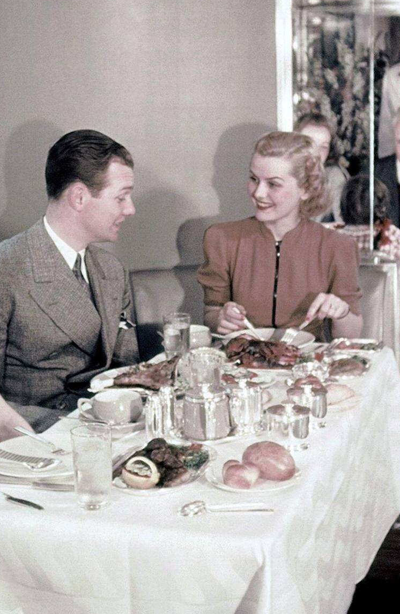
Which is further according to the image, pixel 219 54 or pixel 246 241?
pixel 219 54

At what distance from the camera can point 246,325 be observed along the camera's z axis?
9.16ft

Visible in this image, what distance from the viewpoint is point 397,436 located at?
2844 mm

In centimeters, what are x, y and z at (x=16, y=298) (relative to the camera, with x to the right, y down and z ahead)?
(-49, -2, 262)

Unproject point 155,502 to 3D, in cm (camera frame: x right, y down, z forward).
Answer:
(-7, 33, 169)

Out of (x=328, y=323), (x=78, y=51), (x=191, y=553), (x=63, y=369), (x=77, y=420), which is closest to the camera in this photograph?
(x=191, y=553)

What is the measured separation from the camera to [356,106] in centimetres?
415

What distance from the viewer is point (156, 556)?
1.59 metres

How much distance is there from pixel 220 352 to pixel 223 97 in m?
1.86

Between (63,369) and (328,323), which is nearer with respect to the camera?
(63,369)

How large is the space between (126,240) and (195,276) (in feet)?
2.97

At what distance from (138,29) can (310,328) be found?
1623 mm

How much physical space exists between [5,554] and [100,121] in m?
2.58

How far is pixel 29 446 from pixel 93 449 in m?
0.30

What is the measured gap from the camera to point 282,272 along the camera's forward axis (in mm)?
3015

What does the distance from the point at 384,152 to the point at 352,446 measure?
377 cm

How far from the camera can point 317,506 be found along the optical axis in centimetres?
185

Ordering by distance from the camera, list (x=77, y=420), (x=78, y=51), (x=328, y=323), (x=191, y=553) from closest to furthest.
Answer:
(x=191, y=553)
(x=77, y=420)
(x=328, y=323)
(x=78, y=51)

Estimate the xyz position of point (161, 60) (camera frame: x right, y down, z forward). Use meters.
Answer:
(-0.16, -1.01, 4.00)

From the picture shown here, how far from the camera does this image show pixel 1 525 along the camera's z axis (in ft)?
5.43

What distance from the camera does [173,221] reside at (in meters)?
4.11

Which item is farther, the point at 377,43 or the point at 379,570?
the point at 377,43

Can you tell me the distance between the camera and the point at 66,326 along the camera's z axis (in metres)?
2.67
